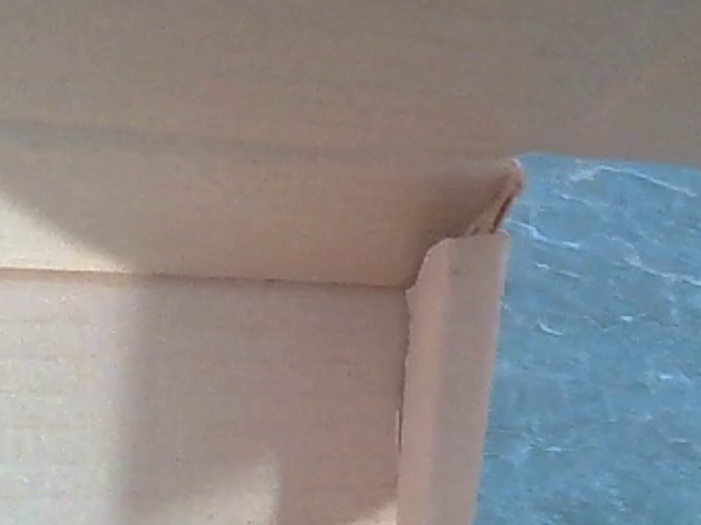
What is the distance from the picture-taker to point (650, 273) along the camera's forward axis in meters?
0.427

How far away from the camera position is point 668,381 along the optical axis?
380 mm

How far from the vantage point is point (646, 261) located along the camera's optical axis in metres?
0.434

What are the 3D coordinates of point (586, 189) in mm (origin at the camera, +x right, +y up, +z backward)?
(140, 43, -473)

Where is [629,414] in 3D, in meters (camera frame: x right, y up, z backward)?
(0.132, -0.072, -0.368)

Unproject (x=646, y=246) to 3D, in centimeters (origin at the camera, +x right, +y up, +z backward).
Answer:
(16.6, 0.9, -44.1)

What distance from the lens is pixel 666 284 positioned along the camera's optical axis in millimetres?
422

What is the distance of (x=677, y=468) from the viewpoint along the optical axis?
0.349m

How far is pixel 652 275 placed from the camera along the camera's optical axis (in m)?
0.427

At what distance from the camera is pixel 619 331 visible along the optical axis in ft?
1.314

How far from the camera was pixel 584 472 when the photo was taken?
1.142ft

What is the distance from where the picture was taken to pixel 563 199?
1.528ft
